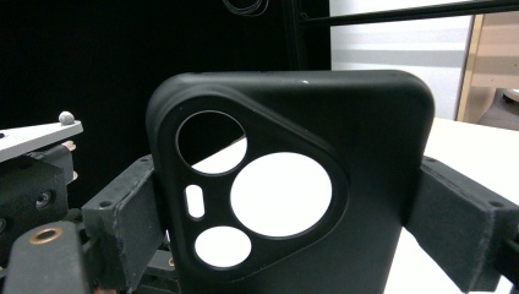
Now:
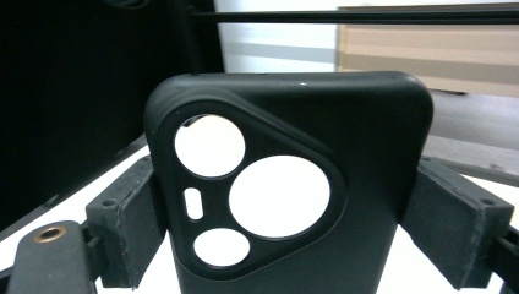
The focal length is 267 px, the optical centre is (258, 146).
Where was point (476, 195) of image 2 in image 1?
on the gripper
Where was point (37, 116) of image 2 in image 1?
hidden
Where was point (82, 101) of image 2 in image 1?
hidden
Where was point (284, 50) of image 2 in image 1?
[397, 55]
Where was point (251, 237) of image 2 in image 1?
moved
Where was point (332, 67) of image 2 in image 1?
[459, 73]
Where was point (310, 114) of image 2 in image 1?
moved
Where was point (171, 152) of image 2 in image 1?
moved
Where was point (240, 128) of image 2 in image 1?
moved
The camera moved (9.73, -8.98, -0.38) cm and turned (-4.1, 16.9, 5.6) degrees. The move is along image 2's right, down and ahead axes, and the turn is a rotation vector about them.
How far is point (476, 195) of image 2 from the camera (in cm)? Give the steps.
In image 1: it moves with the camera, so can't triangulate
Estimated depth ~ 7.3 cm
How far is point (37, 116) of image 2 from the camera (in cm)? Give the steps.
In image 1: hidden, so can't triangulate
Estimated depth ~ 96.4 cm
